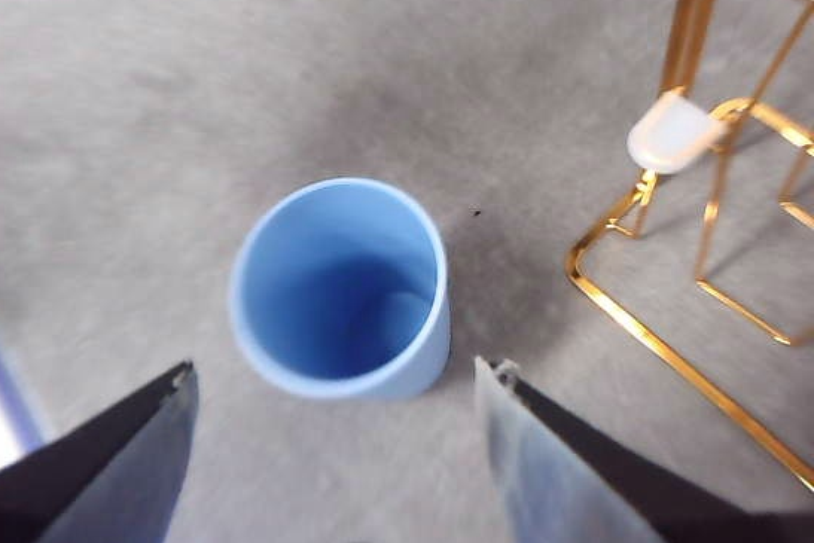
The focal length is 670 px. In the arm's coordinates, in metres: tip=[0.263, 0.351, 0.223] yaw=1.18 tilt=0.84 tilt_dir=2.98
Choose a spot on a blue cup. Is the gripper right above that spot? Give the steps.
Blue cup: pixel (340, 307)
Spot straight below the gripper: (450, 485)
Gap right in the image: about -0.047 m
Gap up in the image: about 0.081 m
Image right, in the arm's axes = (cos(yaw), sin(yaw)) = (cos(1.18), sin(1.18)) = (0.381, 0.925)
Image up, in the arm's axes = (-sin(yaw), cos(yaw)) = (-0.925, 0.381)
Move = gap right * image right + gap up * image up = -0.047 * (0.381, 0.925) + 0.081 * (-0.925, 0.381) = (-0.093, -0.013) m
New position = tip + move = (0.263, 0.351) + (-0.093, -0.013) = (0.170, 0.338) m
Distance to move = sqrt((-0.093)^2 + (-0.013)^2) = 0.094 m
Lined up (within 0.02 m)? 0.094 >= 0.02, so no
